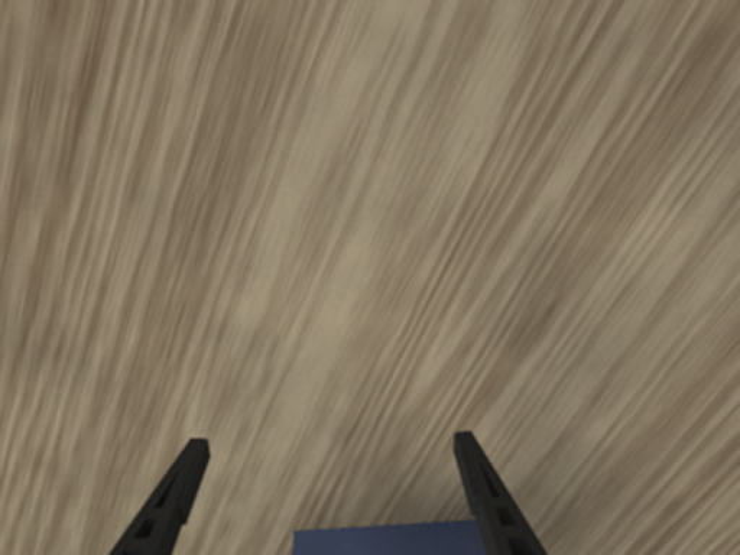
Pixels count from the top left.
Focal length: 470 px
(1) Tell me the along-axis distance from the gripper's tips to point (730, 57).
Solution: 9.4 centimetres
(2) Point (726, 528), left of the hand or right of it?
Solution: Right
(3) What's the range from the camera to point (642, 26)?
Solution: 17.1 centimetres
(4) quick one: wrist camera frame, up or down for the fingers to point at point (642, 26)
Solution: Up
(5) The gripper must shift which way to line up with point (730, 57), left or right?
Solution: Right
